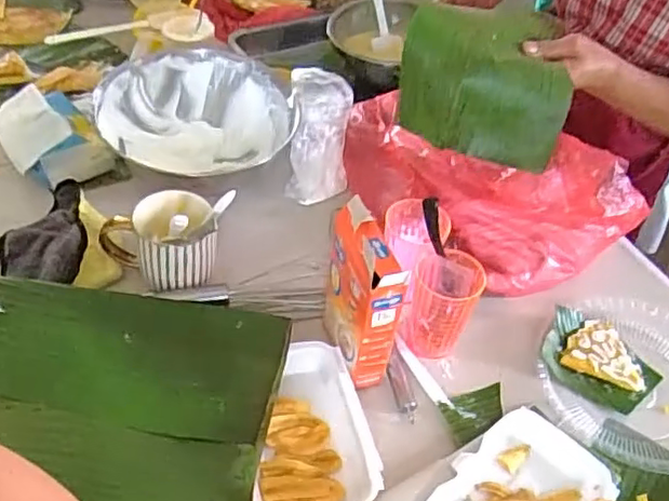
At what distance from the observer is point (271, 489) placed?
579mm

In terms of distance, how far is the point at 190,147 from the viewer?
88.8cm

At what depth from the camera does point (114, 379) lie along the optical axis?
2.078 ft

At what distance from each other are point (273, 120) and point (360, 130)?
11.9 cm

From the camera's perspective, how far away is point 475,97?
68.7cm

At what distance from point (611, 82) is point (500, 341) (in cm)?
31.0

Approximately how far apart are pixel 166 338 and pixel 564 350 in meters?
0.413

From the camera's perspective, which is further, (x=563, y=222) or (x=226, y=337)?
(x=563, y=222)

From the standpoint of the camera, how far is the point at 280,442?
2.014ft

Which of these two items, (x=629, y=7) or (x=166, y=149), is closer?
(x=629, y=7)

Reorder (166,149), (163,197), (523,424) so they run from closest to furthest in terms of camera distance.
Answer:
(523,424) < (163,197) < (166,149)

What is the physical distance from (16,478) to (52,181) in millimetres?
530

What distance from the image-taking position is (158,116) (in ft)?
2.926

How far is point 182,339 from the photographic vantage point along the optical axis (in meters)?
0.656

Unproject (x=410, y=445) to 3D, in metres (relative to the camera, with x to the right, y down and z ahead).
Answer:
(0.073, 0.189, 0.637)

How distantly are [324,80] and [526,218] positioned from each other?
299mm

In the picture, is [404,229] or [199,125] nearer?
[404,229]

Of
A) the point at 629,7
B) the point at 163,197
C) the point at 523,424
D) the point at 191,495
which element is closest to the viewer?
the point at 191,495

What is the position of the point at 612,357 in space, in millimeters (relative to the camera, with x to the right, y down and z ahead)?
(289, 113, 698)

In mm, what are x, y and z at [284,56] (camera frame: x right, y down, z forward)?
(-79, -304, 1081)

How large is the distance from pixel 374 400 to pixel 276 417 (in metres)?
0.107

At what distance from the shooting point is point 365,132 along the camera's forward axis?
86.8cm

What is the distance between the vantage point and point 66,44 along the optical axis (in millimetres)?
1019
